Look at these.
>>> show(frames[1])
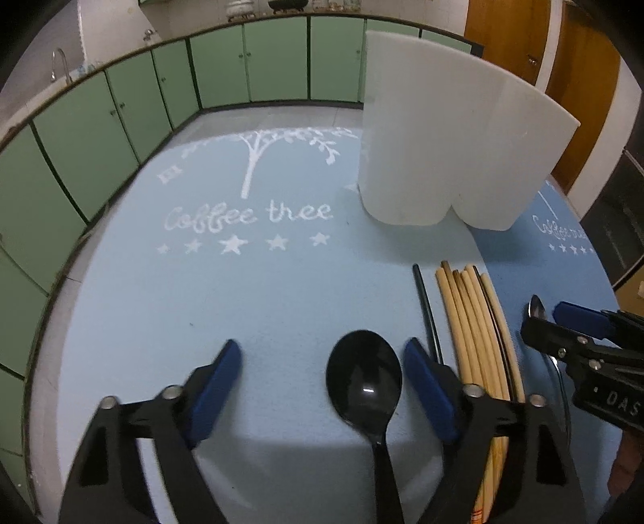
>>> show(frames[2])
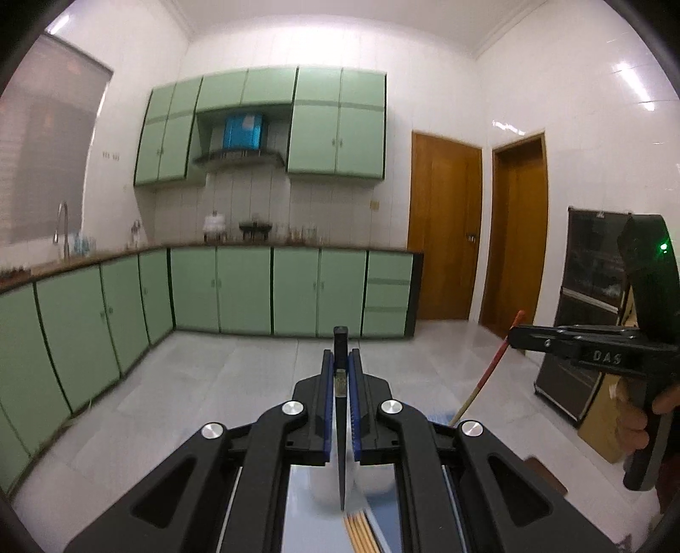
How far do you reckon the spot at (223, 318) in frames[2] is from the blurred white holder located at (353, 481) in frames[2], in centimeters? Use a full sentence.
The distance separating the spot at (223, 318) in frames[2] and the blurred white holder located at (353, 481) in frames[2] is roughly 198.0 centimeters.
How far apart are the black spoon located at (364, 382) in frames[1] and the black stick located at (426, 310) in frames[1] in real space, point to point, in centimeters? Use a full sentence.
Measured in 3D, the distance from the black spoon located at (364, 382) in frames[1] to the black stick located at (426, 310) in frames[1] is 5.9 centimeters.
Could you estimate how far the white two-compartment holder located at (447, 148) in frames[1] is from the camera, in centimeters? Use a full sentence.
The scene depth at the white two-compartment holder located at (447, 148) in frames[1] is 10.7 centimeters.
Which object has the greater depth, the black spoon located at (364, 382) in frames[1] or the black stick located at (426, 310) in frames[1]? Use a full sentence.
Between the black spoon located at (364, 382) in frames[1] and the black stick located at (426, 310) in frames[1], the object deeper in the scene is the black stick.
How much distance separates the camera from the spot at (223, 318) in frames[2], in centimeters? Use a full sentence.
The distance from the camera to the spot at (223, 318) in frames[2] is 203.0 centimeters.
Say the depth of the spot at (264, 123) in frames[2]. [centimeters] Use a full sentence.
The spot at (264, 123) in frames[2] appears at a camera distance of 202.5 centimeters.
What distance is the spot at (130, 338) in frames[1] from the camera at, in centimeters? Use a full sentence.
The camera is separated from the spot at (130, 338) in frames[1] by 11.5 centimeters.
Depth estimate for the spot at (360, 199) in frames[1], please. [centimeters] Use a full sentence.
Measured from the camera, the spot at (360, 199) in frames[1] is 17.9 centimeters away.
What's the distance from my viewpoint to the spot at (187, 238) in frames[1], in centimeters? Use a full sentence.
The estimated depth of the spot at (187, 238) in frames[1] from the camera is 15.7 centimeters.
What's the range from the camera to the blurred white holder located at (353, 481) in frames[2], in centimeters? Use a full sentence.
The estimated depth of the blurred white holder located at (353, 481) in frames[2] from the camera is 32.3 centimeters.
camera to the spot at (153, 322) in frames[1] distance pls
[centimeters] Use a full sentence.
The depth of the spot at (153, 322) in frames[1] is 12.2 centimeters.
